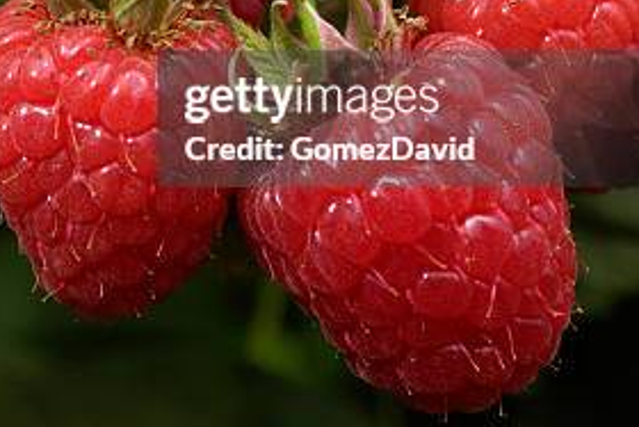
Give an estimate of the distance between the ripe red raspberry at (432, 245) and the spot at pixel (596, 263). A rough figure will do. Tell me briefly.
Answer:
Approximately 66mm.
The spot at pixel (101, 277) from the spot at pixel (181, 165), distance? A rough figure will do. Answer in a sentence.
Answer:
My estimate is 9mm.
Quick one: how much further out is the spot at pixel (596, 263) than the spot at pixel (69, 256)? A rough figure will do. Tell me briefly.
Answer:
Something like 56mm.
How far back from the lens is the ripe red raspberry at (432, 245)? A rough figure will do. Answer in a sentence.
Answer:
Its depth is about 150mm.
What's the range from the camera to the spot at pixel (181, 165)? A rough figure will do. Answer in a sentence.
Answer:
The depth is 153mm.
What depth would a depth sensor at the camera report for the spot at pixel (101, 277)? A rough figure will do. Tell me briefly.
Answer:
155mm from the camera.
